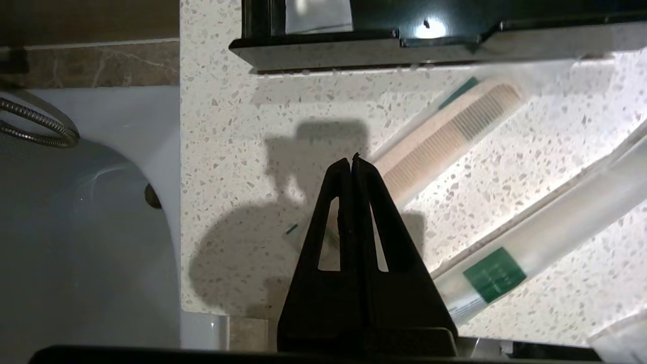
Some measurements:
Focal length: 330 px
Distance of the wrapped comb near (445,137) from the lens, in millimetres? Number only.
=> 199
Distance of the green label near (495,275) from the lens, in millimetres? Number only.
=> 187
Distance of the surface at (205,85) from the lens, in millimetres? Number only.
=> 226
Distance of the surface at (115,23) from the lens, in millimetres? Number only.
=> 487
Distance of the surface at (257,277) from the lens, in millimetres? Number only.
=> 228
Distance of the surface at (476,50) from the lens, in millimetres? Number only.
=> 174
